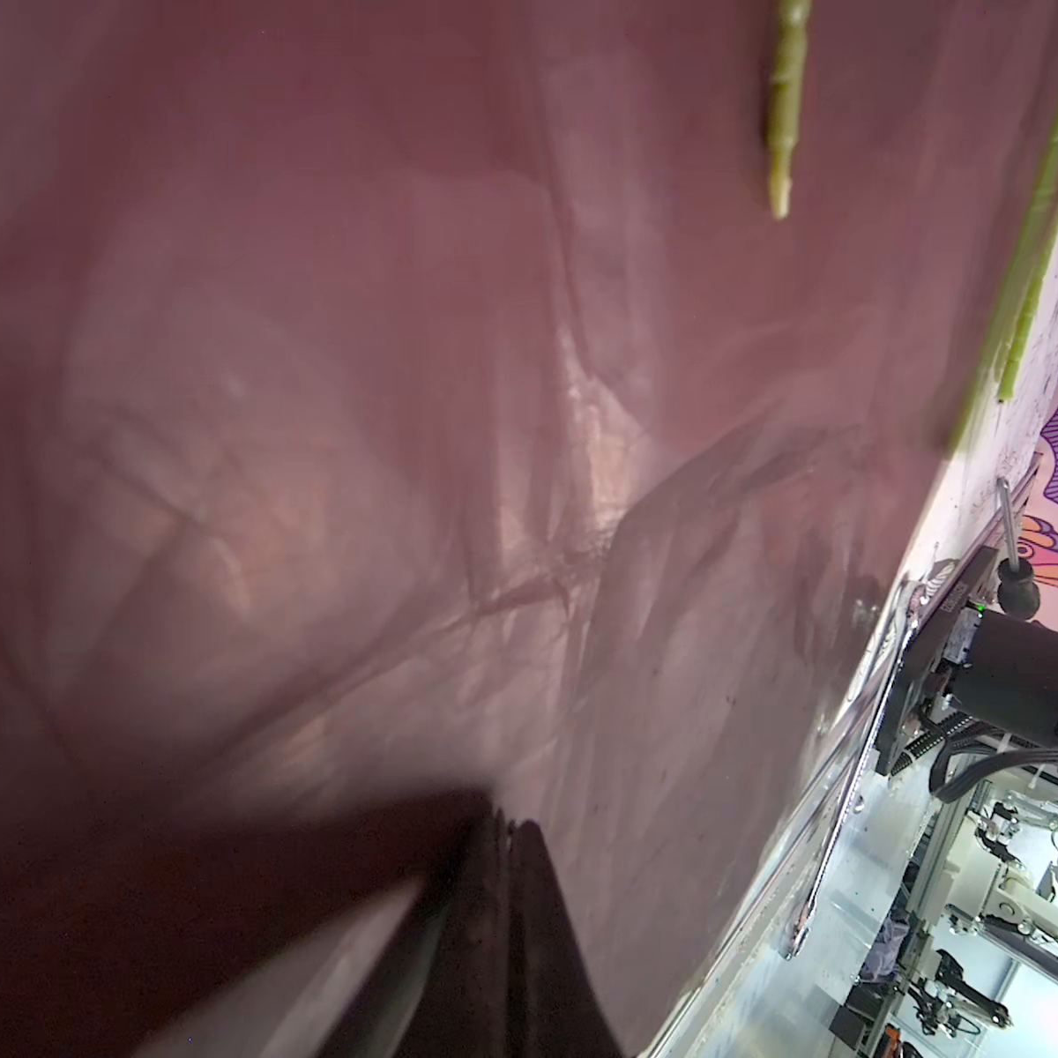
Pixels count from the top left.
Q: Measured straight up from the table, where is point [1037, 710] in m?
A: about 0.047m
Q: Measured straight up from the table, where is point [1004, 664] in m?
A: about 0.026m
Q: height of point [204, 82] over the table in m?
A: about 0.000m
